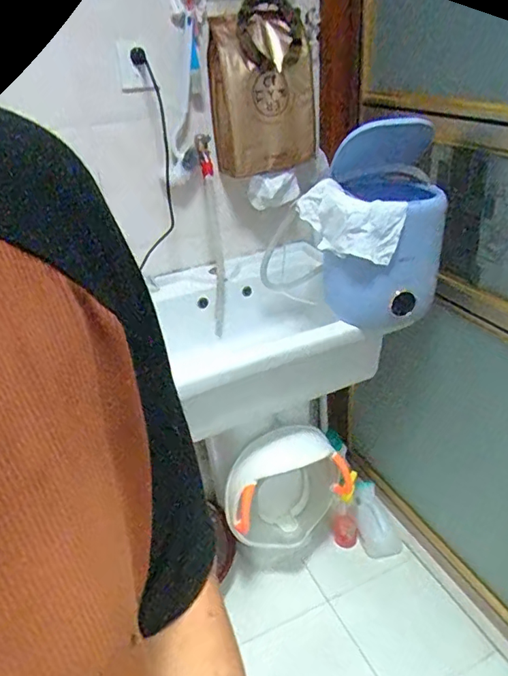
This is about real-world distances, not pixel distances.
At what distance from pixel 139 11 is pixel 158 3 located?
44mm

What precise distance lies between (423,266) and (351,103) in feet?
1.583

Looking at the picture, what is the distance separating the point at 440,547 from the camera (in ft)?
4.878

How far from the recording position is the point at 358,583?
147.4 centimetres

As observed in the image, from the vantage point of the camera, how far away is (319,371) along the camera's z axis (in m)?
1.197

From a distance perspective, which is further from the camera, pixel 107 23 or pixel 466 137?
pixel 107 23

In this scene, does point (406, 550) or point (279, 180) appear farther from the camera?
point (406, 550)

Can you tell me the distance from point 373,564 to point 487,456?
447 mm

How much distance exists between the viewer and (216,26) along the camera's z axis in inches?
46.07

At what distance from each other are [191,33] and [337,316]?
710mm

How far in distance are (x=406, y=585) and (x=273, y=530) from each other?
1.306 ft

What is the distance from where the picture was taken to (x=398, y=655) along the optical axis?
1322 mm

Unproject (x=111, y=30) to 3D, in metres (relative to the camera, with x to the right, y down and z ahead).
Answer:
(-0.309, -0.668, 1.147)

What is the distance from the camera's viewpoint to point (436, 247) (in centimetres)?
100.9

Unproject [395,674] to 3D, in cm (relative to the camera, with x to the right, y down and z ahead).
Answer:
(34.3, 81.8, 128.6)

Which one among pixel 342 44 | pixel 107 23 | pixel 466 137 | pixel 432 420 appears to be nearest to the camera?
pixel 466 137

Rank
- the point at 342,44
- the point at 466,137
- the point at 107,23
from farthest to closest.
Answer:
the point at 342,44 → the point at 107,23 → the point at 466,137

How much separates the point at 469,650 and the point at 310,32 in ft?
5.062

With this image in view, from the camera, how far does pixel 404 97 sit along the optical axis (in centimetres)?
107.5

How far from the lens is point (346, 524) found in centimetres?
154.1

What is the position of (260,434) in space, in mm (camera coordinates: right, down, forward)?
(15, 232, 1266)

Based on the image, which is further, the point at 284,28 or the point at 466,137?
the point at 284,28

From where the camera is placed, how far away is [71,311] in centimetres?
23.3
